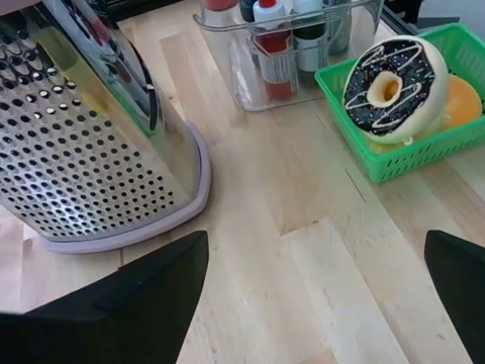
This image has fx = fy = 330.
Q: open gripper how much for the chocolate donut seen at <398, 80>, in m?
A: That'd be about 0.076 m.
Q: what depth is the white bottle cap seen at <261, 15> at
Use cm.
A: The depth is 28.4 cm.
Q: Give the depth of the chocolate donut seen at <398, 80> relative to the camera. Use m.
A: Depth: 0.243 m.
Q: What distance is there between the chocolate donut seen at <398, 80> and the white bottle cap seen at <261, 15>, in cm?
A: ~13.3 cm
